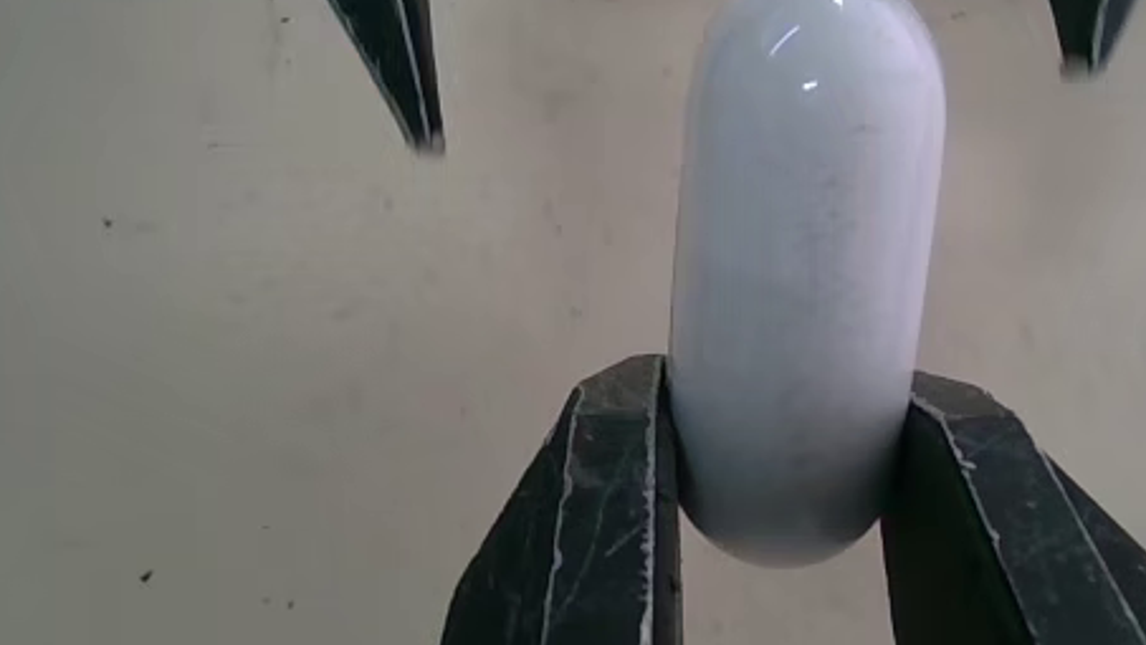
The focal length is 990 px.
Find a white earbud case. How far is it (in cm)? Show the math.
Pixel: (805, 251)
Edge pixels: (675, 252), (927, 276)
Apparent span = sqrt((927 - 675)**2 + (276 - 252)**2) = 253 px
Physical span ~ 2.1 cm
Depth = focal length * physical span / apparent span = 990 * 2.1 / 253 = 8.2 cm
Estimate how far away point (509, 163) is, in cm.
15.6
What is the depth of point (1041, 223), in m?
0.16
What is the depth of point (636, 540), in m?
0.07
